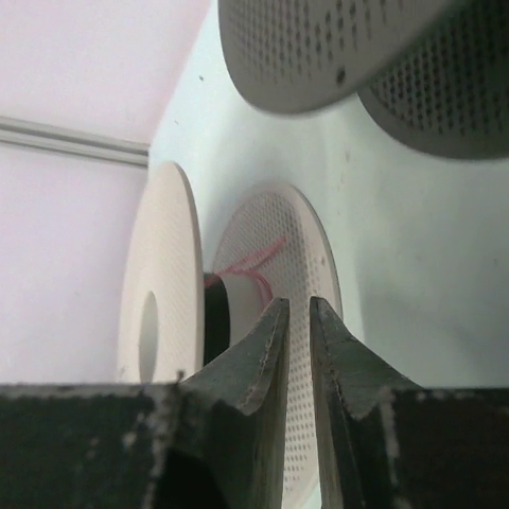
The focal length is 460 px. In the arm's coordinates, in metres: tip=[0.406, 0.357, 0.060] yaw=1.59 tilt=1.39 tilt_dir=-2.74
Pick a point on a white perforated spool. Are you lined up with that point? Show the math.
White perforated spool: at (273, 216)
Where the gripper would land if it went straight down: (404, 316)
Gap right in the picture ≈ -0.106 m
Gap up in the picture ≈ 0.072 m
Picture right, in the arm's axes = (cos(yaw), sin(yaw)) = (cos(1.59), sin(1.59)) = (-0.019, 1.000)
Picture up, in the arm's axes = (-sin(yaw), cos(yaw)) = (-1.000, -0.019)
Move = gap right * picture right + gap up * picture up = -0.106 * (-0.019, 1.000) + 0.072 * (-1.000, -0.019) = (-0.070, -0.107) m
Goal = tip + move = (0.406, 0.357) + (-0.070, -0.107) = (0.336, 0.250) m
Length of the move = sqrt((-0.070)^2 + (-0.107)^2) = 0.128 m
Lined up (within 0.02 m)? 0.128 >= 0.02, so no
